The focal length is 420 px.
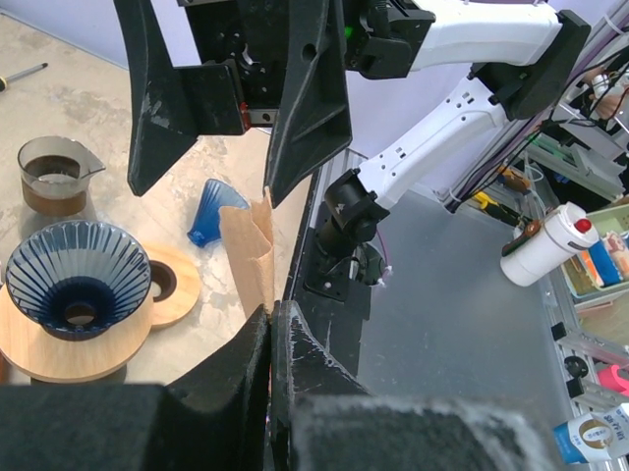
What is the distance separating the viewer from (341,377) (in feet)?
0.268

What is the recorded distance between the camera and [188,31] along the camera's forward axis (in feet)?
2.540

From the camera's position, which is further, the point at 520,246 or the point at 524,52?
the point at 520,246

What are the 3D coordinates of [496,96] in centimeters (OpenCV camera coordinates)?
(21.6, -16.5, 50.7)

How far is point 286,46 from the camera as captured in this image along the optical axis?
0.252 metres

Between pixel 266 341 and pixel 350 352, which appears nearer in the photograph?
pixel 266 341

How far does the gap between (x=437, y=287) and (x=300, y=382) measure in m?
0.716

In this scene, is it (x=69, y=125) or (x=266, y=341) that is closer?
(x=266, y=341)

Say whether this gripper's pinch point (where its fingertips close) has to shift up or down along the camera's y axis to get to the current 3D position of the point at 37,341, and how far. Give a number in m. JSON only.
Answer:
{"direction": "down", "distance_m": 0.056}

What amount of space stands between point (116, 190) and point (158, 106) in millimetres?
391

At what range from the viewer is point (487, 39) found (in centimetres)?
41.0

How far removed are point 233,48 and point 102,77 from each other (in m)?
0.608

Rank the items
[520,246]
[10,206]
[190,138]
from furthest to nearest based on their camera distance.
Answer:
[520,246] > [10,206] > [190,138]

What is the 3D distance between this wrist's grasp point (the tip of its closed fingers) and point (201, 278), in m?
0.451

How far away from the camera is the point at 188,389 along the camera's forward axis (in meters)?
0.074

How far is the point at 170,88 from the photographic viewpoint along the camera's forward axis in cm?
26.9

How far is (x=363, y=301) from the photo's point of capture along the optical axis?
659 millimetres

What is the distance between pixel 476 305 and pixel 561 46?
18.06 inches

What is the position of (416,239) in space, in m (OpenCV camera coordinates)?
(0.194, 0.009, 0.816)

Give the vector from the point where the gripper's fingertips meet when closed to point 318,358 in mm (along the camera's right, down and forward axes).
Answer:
(14, 2, -55)

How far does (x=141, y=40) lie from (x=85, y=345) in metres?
0.231

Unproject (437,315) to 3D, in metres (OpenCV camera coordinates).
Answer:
(0.206, 0.134, 0.710)

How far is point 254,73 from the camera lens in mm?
272

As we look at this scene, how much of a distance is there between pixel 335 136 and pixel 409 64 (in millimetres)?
155

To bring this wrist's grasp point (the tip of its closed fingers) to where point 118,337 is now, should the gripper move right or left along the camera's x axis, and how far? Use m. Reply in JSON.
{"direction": "left", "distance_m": 0.148}

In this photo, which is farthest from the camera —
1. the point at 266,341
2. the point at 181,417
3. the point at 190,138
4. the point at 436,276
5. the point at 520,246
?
the point at 520,246

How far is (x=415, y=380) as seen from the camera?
609 mm
